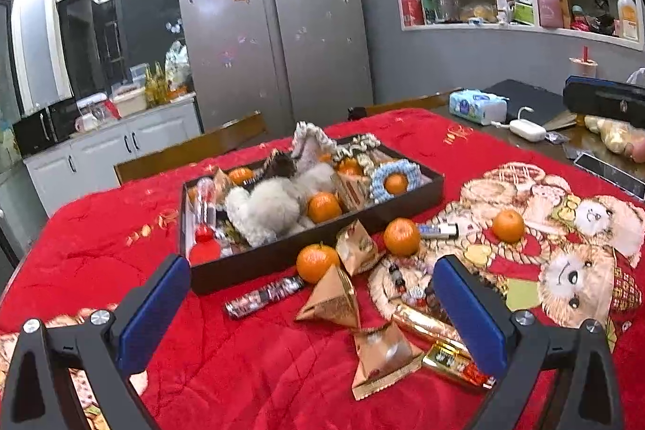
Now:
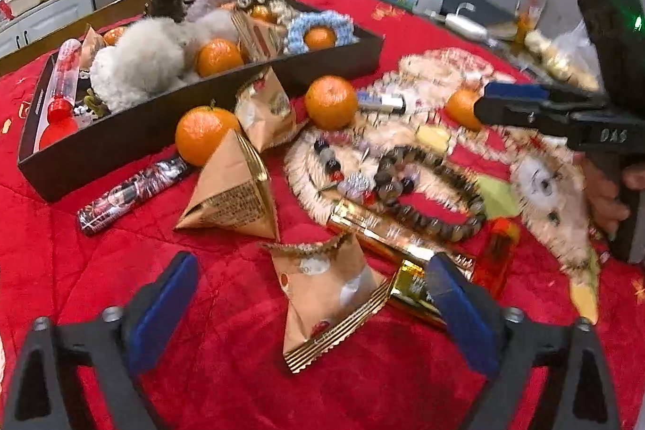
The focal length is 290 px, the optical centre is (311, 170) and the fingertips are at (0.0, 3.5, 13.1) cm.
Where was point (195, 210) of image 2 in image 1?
[309, 309]
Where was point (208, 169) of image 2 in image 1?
[319, 286]
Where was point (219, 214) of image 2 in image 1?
[324, 312]
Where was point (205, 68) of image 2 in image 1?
[314, 215]
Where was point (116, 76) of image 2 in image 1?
[251, 218]
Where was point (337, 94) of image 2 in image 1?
[405, 232]
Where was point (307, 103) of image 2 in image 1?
[385, 238]
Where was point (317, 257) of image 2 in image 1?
[376, 333]
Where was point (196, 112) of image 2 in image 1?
[310, 249]
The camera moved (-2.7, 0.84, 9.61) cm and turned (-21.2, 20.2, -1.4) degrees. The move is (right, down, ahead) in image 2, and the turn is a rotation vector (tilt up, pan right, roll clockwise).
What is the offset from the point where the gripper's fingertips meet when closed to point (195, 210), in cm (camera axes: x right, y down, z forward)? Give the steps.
Match in image 1: (309, 309)
Lens distortion: too large to triangulate
Depth ≈ 12.8 cm
Right of the camera ≈ -5.5 cm
Down from the camera ≈ 1.9 cm
Offset = (right, down, depth) − fingertips = (-5.5, 1.9, 12.8) − (0.0, 3.5, 13.1) = (-5.5, -1.6, -0.3) cm
Between the fingers? no
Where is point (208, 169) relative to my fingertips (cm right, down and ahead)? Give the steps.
Match in image 1: (319, 286)
Lens distortion: small
Corrected for the turn = (319, 286) rotated by (21.2, -20.2, 1.4) degrees = (214, 174)
Parallax in x = 214 − 208 = 6 px, too small to triangulate
Depth ≈ 12.8 cm
Right of the camera ≈ -4.8 cm
Down from the camera ≈ -0.1 cm
Offset = (right, down, depth) − fingertips = (-4.8, -0.1, 12.8) − (0.0, 3.5, 13.1) = (-4.8, -3.6, -0.3) cm
Between the fingers? no
